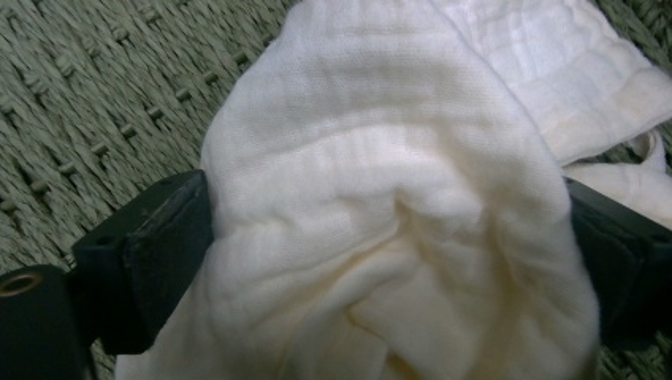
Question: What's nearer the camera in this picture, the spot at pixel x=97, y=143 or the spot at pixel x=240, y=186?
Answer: Depth-wise, of the spot at pixel x=97, y=143 and the spot at pixel x=240, y=186, the nearer is the spot at pixel x=240, y=186.

